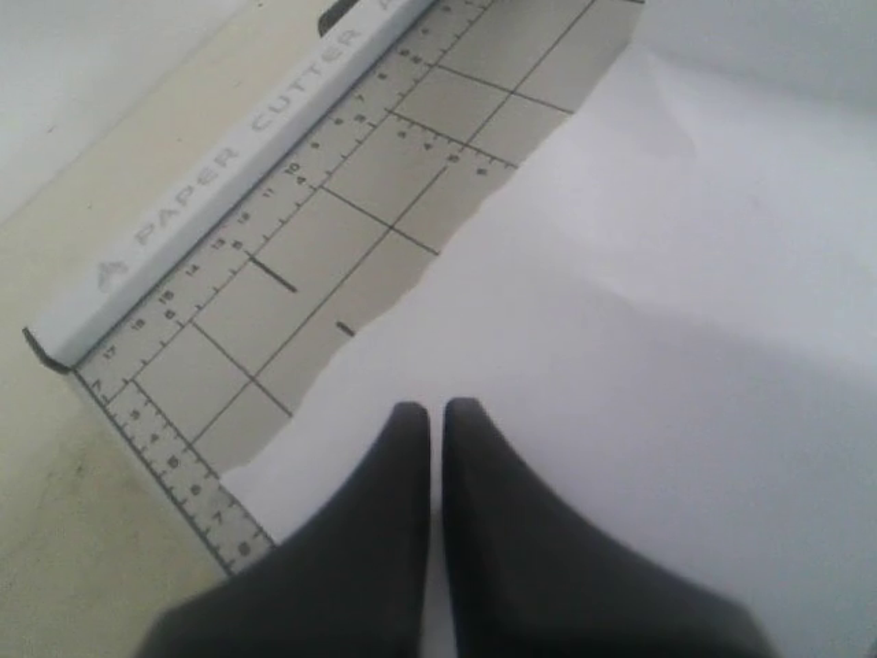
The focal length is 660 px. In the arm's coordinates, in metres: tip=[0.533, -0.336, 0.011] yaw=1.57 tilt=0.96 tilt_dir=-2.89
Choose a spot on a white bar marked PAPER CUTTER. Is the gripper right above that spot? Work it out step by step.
White bar marked PAPER CUTTER: pixel (219, 178)
Spot straight below the gripper: (443, 471)
Gap right in the picture ≈ -0.065 m
Gap up in the picture ≈ 0.088 m
Picture right, in the arm's axes = (cos(yaw), sin(yaw)) = (cos(1.57), sin(1.57)) = (0.001, 1.000)
Picture up, in the arm's axes = (-sin(yaw), cos(yaw)) = (-1.000, 0.001)
Move = gap right × picture right + gap up × picture up = -0.065 × (0.001, 1.000) + 0.088 × (-1.000, 0.001) = (-0.088, -0.065) m
Goal = tip + move = (0.533, -0.336) + (-0.088, -0.065) = (0.445, -0.401) m
Distance to move = √((-0.088)² + (-0.065)²) = 0.109 m
Lined up (within 0.02 m)? 0.109 ≥ 0.02, so no
